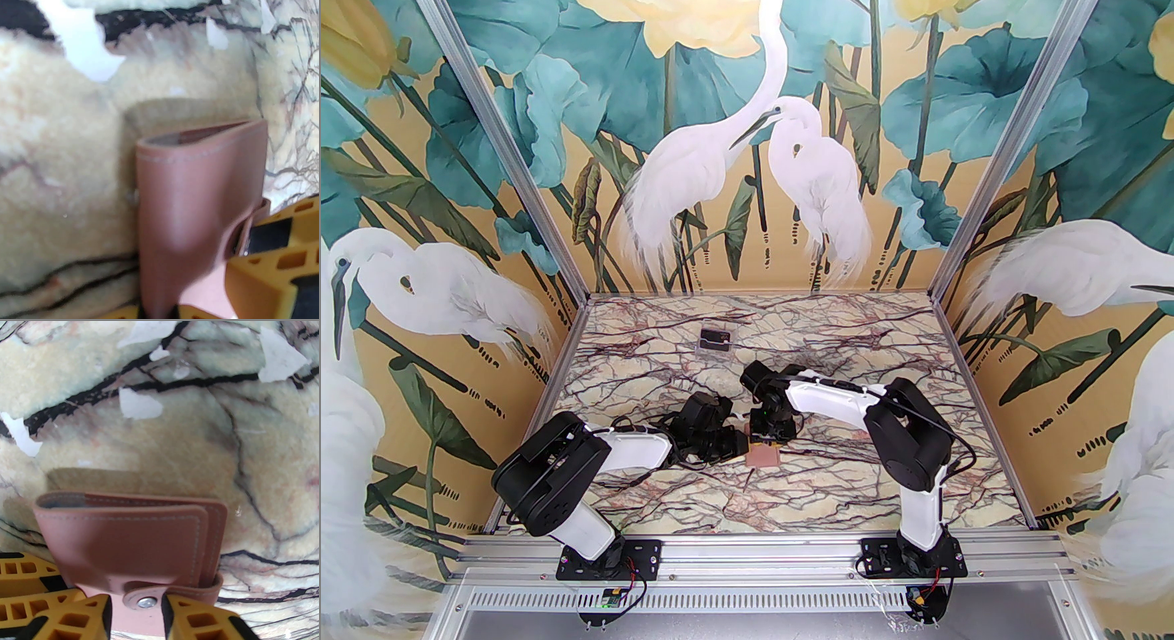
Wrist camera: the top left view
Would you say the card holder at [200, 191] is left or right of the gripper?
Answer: Right, judging by the image.
